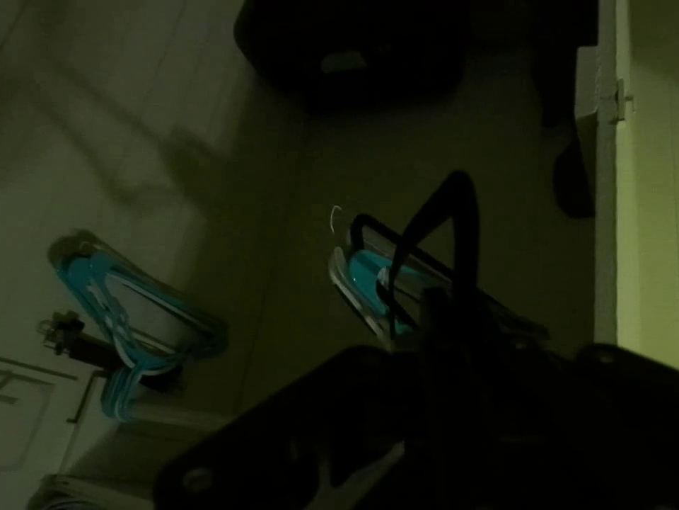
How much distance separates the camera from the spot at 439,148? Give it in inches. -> 50.0 inches
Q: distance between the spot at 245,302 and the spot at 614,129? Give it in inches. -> 38.6 inches
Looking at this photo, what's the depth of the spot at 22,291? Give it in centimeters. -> 85.2 centimeters
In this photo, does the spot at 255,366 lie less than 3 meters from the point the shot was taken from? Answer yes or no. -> yes
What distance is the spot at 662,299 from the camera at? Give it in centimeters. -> 73.0 centimeters
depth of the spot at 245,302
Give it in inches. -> 50.5 inches
